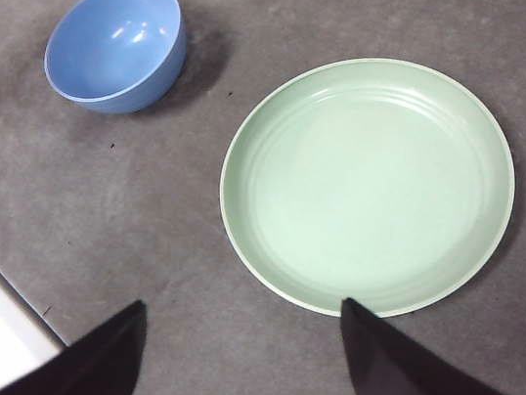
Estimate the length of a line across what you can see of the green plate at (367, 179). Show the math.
True span ≈ 19.8 cm
Edges: (220, 187), (513, 187)
Span in the image = 513 − 220 = 293 px
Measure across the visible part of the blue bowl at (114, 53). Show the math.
True span ≈ 12.9 cm
Edges: (47, 45), (185, 45)
Span in the image = 185 − 47 = 138 px
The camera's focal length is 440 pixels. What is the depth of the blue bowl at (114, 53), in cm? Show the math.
Depth = focal length × true span ÷ span in the image = 440 × 12.9 ÷ 138 = 41.1 cm
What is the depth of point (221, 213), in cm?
36.0
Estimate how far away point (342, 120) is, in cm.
35.2
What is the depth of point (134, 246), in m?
0.370
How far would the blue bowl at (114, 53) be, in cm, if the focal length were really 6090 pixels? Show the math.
Depth = focal length × true span ÷ span in the image = 6090 × 12.9 ÷ 138 = 569.3 cm
